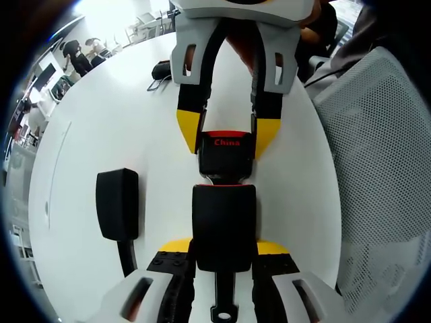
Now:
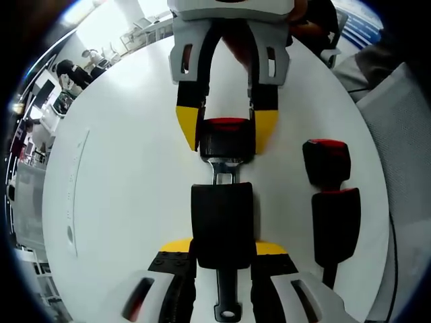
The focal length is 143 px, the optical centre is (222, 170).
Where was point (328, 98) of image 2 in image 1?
hidden
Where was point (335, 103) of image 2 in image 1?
hidden
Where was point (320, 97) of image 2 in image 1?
hidden
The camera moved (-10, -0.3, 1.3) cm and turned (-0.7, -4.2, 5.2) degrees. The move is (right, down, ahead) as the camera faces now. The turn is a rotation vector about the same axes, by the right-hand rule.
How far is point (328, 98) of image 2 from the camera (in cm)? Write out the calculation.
Same point in image 1: hidden, so can't triangulate
Estimated depth ≈ 15.7 cm
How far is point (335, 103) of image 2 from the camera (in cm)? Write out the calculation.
Same point in image 1: hidden, so can't triangulate
Estimated depth ≈ 15.3 cm
